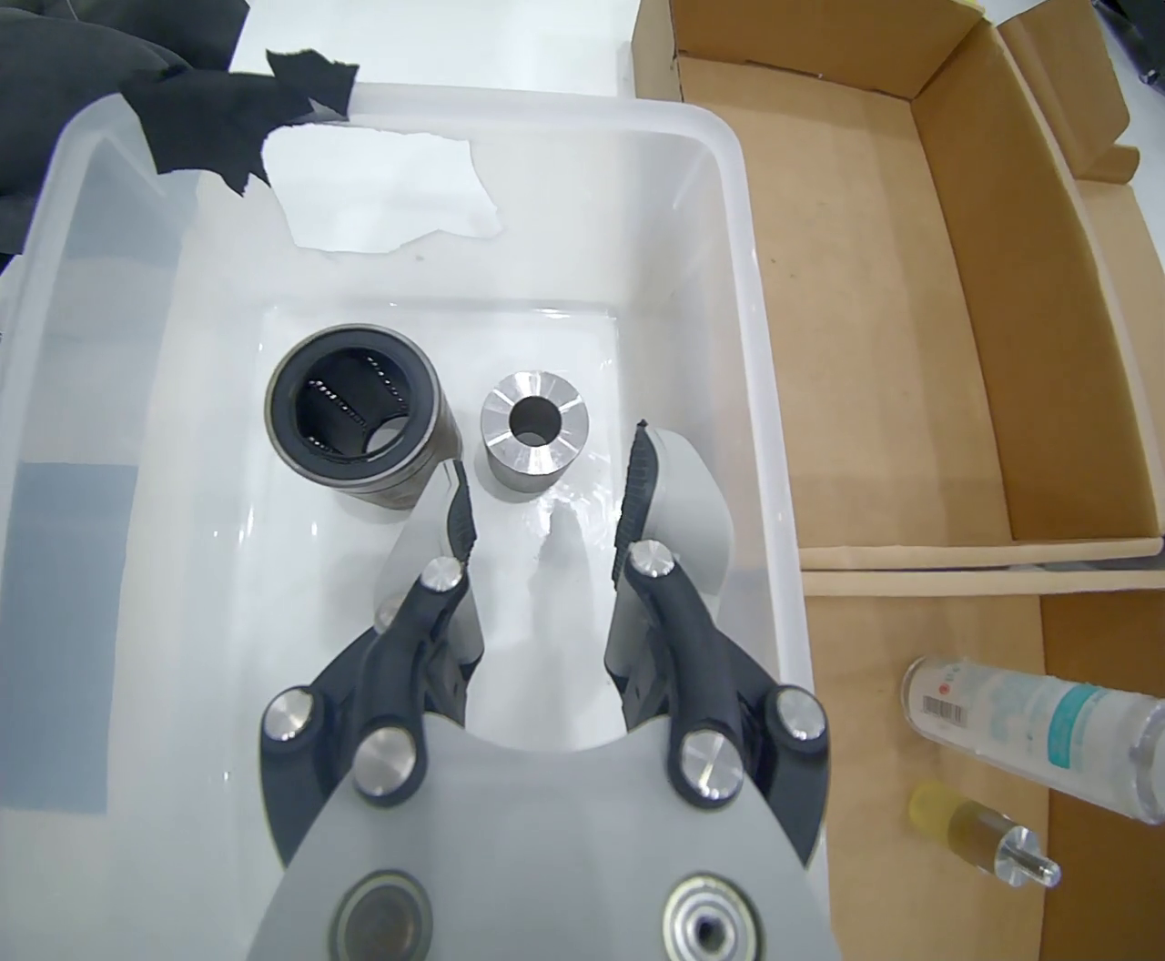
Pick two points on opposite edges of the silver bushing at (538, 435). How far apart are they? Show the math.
Physical span ~ 3.9 cm
Edge pixels: (492, 389), (569, 466)
Span in the image = sqrt((569 - 492)**2 + (466 - 389)**2) = 109 px
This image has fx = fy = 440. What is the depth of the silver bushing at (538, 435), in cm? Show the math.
Depth = focal length * physical span / span in the image = 440 * 3.9 / 109 = 15.7 cm
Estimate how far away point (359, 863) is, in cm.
4.7
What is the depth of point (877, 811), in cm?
18.7
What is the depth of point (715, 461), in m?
0.13
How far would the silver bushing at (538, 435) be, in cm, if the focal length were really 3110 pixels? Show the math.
Depth = focal length * physical span / span in the image = 3110 * 3.9 / 109 = 111.3 cm
